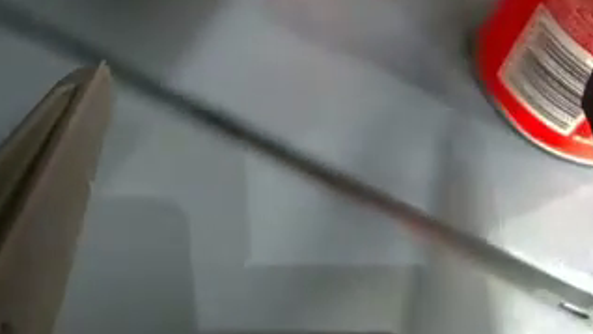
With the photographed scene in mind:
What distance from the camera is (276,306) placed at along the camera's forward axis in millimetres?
162

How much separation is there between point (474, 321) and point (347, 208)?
43mm

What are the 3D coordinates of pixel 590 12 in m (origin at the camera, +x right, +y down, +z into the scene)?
(0.061, -0.032, 0.125)

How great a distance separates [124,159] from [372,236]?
0.241ft

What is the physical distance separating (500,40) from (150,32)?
10.6cm

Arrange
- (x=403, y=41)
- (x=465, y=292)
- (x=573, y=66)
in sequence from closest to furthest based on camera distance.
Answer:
(x=573, y=66)
(x=465, y=292)
(x=403, y=41)

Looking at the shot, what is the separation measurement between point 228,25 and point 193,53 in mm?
15

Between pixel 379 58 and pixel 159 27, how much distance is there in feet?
0.230

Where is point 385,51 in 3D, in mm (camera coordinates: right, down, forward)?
(27, -35, 186)

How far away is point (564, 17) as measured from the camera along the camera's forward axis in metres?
0.132

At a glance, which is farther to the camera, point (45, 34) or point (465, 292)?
point (45, 34)

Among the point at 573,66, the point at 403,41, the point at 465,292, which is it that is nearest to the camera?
the point at 573,66

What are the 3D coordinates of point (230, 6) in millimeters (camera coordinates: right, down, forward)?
(-21, -51, 194)

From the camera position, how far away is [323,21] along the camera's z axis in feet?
0.626

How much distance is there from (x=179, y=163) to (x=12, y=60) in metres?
0.066

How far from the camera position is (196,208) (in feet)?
0.563

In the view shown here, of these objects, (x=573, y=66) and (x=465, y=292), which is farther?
(x=465, y=292)

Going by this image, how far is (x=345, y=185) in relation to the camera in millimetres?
172

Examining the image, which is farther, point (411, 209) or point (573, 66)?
point (411, 209)

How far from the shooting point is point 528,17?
14.3 centimetres

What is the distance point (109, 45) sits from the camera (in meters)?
0.191

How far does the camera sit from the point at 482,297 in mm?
161

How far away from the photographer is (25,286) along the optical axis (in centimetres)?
8.5
